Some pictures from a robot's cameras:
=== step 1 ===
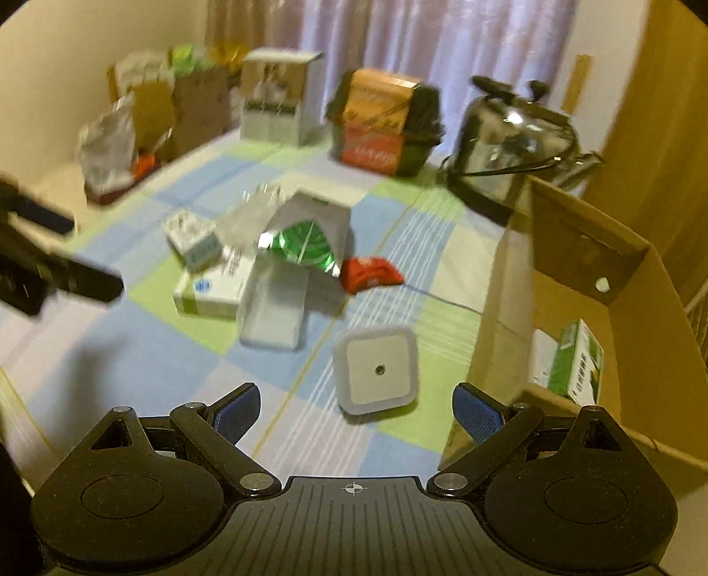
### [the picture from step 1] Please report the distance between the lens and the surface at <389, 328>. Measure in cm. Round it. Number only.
25

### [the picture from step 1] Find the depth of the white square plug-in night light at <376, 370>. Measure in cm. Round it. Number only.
25

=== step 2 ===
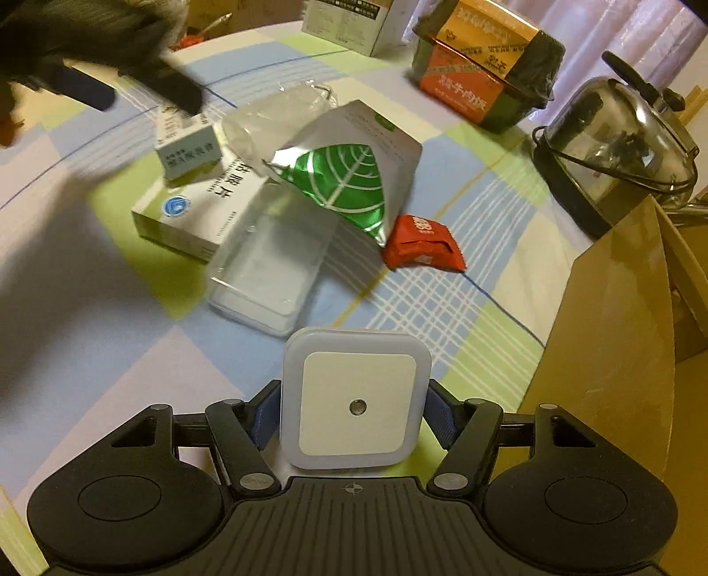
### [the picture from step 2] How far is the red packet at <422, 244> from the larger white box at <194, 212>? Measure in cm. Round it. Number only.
16

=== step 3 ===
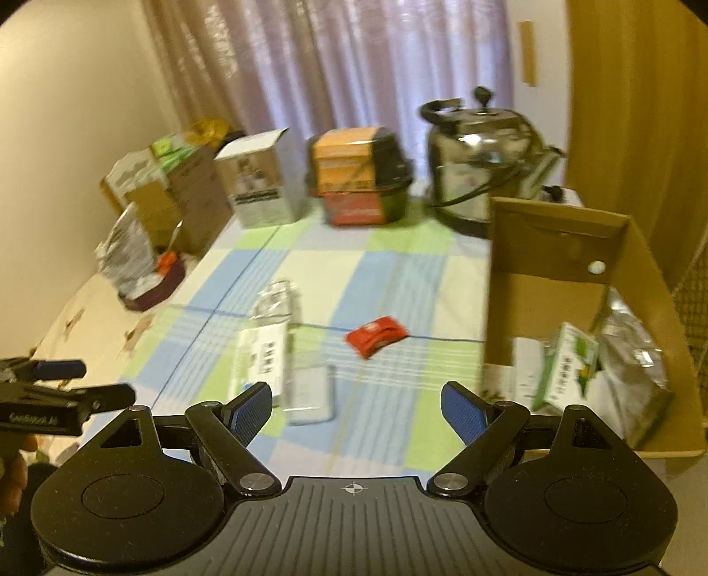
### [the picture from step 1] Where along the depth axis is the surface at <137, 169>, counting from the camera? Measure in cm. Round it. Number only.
91

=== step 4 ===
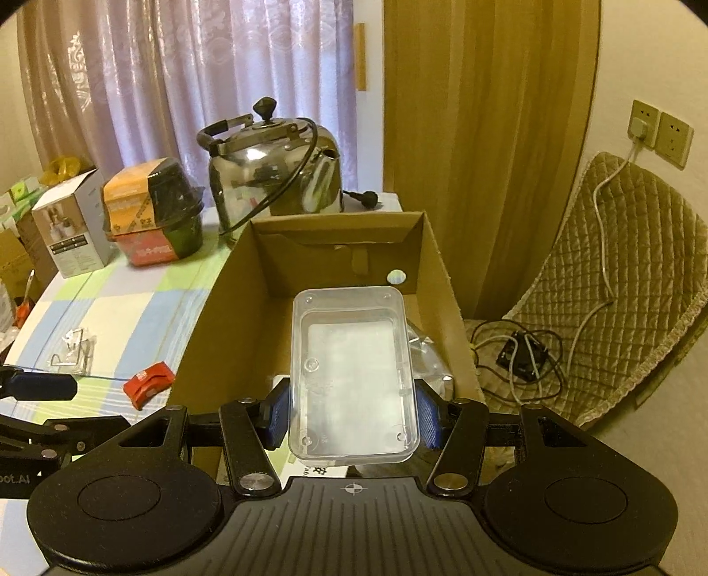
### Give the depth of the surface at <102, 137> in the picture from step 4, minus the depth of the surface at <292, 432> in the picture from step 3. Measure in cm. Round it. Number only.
78

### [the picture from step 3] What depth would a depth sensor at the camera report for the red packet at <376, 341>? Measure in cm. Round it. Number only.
42

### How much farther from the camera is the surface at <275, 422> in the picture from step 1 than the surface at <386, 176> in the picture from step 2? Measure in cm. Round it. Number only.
5

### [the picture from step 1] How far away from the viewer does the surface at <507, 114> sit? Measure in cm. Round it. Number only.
41

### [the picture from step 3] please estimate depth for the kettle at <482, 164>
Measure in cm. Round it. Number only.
47

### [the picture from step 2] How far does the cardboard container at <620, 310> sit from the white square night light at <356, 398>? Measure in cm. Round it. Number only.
18

